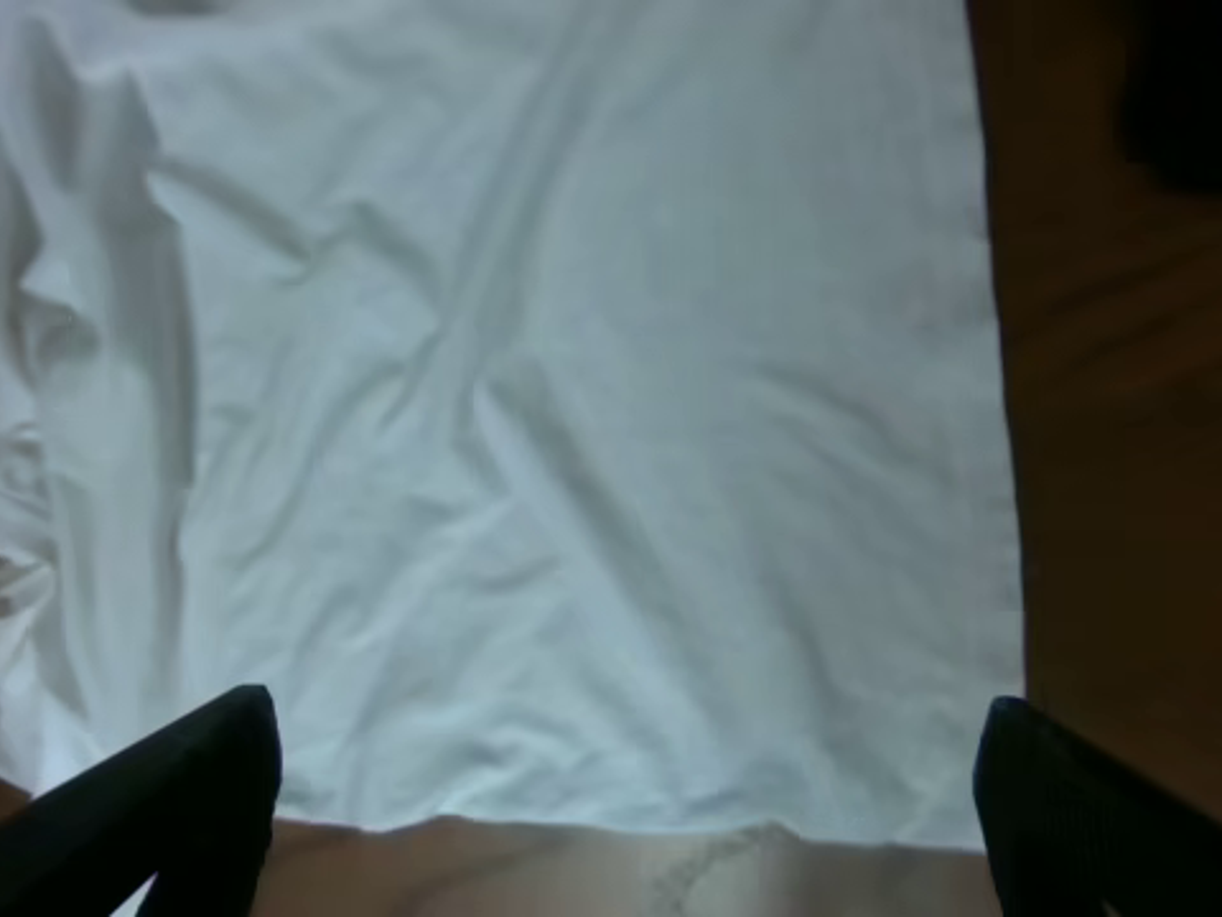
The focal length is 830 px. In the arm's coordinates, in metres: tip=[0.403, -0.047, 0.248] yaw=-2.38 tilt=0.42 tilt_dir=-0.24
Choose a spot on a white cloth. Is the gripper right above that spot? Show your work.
White cloth: pixel (436, 314)
Where the gripper would land: (776, 490)
Offset right in the image ≈ -0.153 m
Offset up in the image ≈ 0.076 m
Image right, in the arm's axes = (cos(yaw), sin(yaw)) = (cos(-2.38), sin(-2.38)) = (-0.724, -0.690)
Image up, in the arm's axes = (-sin(yaw), cos(yaw)) = (0.690, -0.724)
Move = offset right * image right + offset up * image up = -0.153 * (-0.724, -0.690) + 0.076 * (0.690, -0.724) = (0.163, 0.051) m
Goal = tip + move = (0.403, -0.047) + (0.163, 0.051) = (0.566, 0.004) m
Length of the move = sqrt(0.163^2 + 0.051^2) = 0.171 m
Lined up (within 0.02 m)? 0.171 >= 0.02, so no
